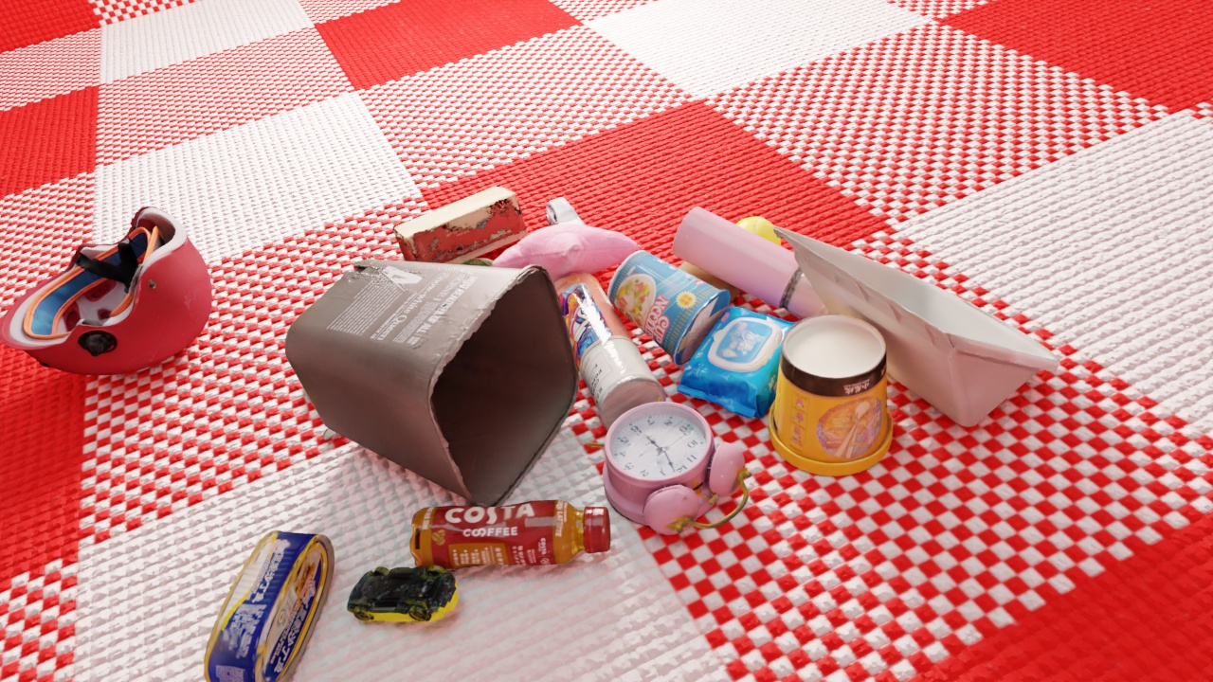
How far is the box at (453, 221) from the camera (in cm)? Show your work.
Edges: (402, 253), (519, 207)
Physical size parallel to the image plane ≈ 17.2 cm
Size in the image = √((519 − 402)² + (253 − 207)²) = 126 px
Focal length ≈ 870 px
Distance from the camera = focal length × physical size ÷ size in the image = 870 × 17.2 ÷ 126 = 118.8 cm
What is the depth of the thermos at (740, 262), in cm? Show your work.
Edges: (674, 236), (827, 312)
Physical size parallel to the image plane ≈ 19.7 cm
Size in the image = √((827 − 674)² + (312 − 236)²) = 171 px
Distance from the camera = focal length × physical size ÷ size in the image = 870 × 19.7 ÷ 171 = 100.2 cm
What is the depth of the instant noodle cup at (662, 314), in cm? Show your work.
Edges: (617, 267), (707, 333)
Physical size parallel to the image plane ≈ 12.3 cm
Size in the image = √((707 − 617)² + (333 − 267)²) = 112 px
Distance from the camera = focal length × physical size ÷ size in the image = 870 × 12.3 ÷ 112 = 95.5 cm
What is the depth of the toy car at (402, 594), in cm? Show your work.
Edges: (349, 597), (458, 594)
Physical size parallel to the image plane ≈ 9.5 cm
Size in the image = √((458 − 349)² + (597 − 594)²) = 109 px
Distance from the camera = focal length × physical size ÷ size in the image = 870 × 9.5 ÷ 109 = 75.8 cm
